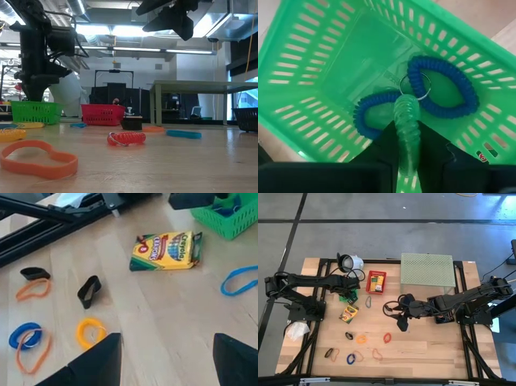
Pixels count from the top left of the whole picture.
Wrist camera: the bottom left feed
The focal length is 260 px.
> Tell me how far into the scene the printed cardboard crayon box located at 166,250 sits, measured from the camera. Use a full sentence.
Measured from the camera, the printed cardboard crayon box located at 166,250 is 0.410 metres away.
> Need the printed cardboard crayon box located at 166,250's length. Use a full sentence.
The overall length of the printed cardboard crayon box located at 166,250 works out to 0.111 metres.
